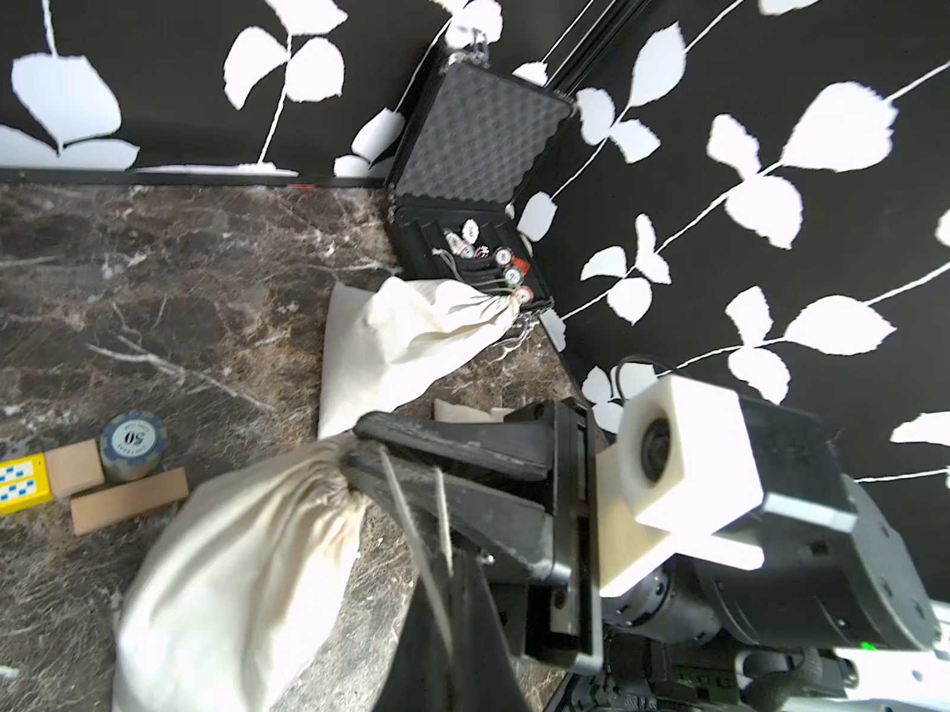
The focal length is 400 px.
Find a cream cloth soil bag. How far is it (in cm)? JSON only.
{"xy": [404, 334], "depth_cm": 47.2}
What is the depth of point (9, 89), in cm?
35.2
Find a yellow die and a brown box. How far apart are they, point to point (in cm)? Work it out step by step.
Yellow die: pixel (17, 479), depth ≈ 28.6 cm
Brown box: pixel (101, 509), depth ≈ 31.5 cm
Gap in the image plane ≈ 4.6 cm
Depth gap = 31.5 - 28.6 = 2.9 cm
Distance = sqrt(gap in the image plane^2 + depth gap^2) = sqrt(4.6^2 + 2.9^2) = 5.4 cm
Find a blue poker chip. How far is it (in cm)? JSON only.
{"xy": [133, 439], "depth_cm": 30.4}
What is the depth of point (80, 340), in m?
0.36
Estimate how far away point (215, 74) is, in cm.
42.9
